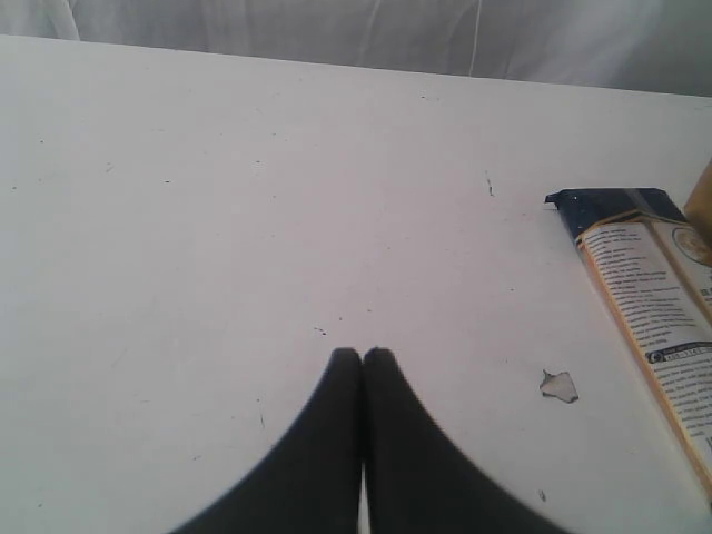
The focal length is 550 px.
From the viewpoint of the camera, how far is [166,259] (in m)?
0.375

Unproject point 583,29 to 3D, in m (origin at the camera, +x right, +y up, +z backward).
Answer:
(0.303, 0.281, -0.730)

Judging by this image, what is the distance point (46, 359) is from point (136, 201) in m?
0.158

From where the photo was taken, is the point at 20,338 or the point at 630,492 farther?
the point at 20,338

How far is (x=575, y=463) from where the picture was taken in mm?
273

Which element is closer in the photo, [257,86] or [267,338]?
[267,338]

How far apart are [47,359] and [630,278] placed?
0.354 metres

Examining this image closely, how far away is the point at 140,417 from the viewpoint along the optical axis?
276 mm

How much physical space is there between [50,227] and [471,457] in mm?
323

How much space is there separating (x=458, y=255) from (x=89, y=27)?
62.9cm

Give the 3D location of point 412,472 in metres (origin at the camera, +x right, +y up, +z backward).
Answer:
(0.008, -0.030, -0.072)

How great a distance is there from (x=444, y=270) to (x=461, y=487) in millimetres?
322

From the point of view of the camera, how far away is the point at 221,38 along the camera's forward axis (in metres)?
0.754

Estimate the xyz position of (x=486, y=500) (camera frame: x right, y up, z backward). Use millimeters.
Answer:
(16, -30, -65)

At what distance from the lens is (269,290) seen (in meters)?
0.357

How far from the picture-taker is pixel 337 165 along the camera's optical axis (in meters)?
0.497

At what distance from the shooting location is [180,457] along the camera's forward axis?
26.0 centimetres

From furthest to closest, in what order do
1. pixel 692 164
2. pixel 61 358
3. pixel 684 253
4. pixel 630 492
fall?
pixel 692 164 → pixel 684 253 → pixel 61 358 → pixel 630 492

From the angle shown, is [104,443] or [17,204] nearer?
[104,443]

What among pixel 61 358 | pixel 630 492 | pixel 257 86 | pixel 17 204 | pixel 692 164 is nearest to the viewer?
pixel 630 492

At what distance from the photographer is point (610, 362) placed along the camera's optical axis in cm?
32.9

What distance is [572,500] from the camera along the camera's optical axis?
258mm

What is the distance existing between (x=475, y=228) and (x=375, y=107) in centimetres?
23.5
